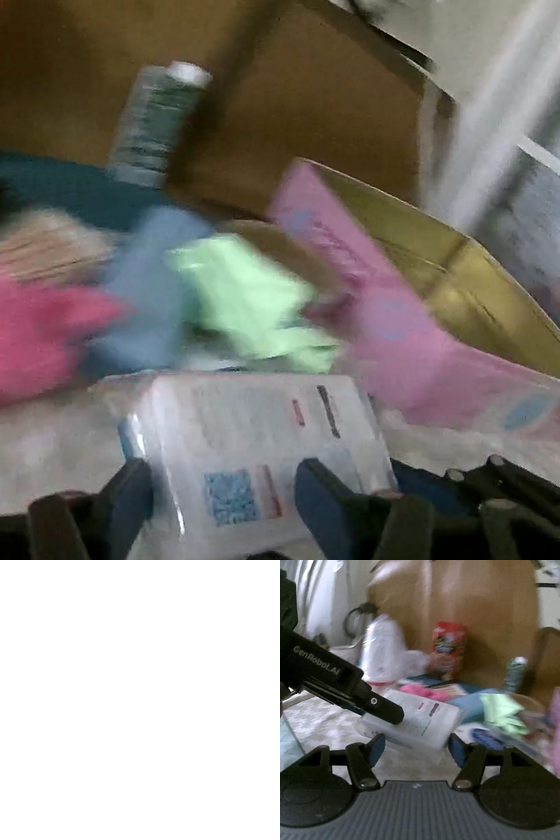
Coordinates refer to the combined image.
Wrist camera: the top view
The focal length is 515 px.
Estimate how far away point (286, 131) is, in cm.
53.1
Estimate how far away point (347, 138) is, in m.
0.560
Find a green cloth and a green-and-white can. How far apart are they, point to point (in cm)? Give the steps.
Green cloth: pixel (254, 306), depth ≈ 27.6 cm
Green-and-white can: pixel (158, 120), depth ≈ 43.0 cm
Gap in the image plane ≈ 20.1 cm
Depth gap = 43.0 − 27.6 = 15.4 cm
Total distance = √(gap in the image plane² + depth gap²) = √(20.1² + 15.4²) = 25.3 cm
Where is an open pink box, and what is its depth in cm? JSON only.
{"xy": [447, 361], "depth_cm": 28.9}
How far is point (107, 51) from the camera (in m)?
0.416
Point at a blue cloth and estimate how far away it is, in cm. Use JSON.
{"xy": [144, 285], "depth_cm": 26.0}
